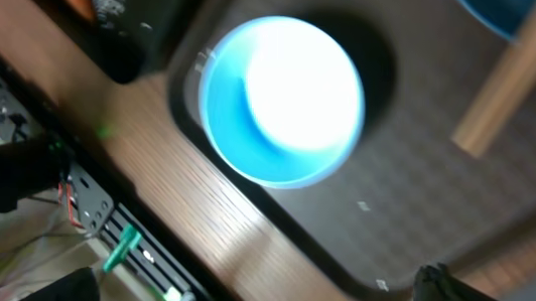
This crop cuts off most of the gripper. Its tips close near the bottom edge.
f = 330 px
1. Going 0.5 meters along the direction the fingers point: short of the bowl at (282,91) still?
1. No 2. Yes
1.
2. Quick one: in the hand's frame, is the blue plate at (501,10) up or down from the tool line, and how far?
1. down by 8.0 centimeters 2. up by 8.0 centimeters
2.
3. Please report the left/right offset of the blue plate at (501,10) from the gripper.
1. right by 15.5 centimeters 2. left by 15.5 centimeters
1.
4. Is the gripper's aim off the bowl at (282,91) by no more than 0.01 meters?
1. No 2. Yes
1.
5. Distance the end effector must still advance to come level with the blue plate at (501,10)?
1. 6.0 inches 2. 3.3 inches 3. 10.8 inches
1.
